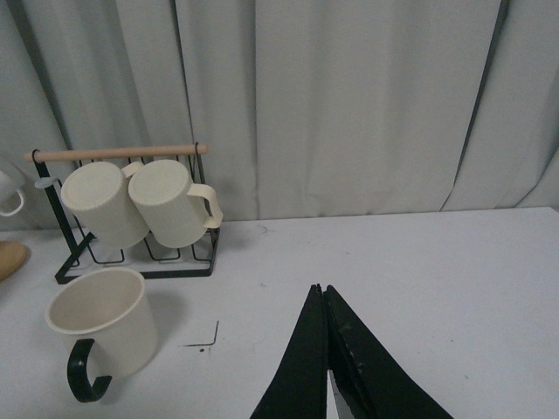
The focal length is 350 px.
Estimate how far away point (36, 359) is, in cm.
39.1
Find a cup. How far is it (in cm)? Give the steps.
Position in the image: (86, 318)
Endpoints: (86, 274), (122, 377)
Span in pixels = sqrt((122 - 86)^2 + (377 - 274)^2) = 109 px
Real span ≈ 11.5 cm
Depth = focal length * real span / span in pixels = 350 * 11.5 / 109 = 36.9 cm
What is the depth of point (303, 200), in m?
0.607
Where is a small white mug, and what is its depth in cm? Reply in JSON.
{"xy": [93, 192], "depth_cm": 40.7}
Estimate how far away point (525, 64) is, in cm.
46.7
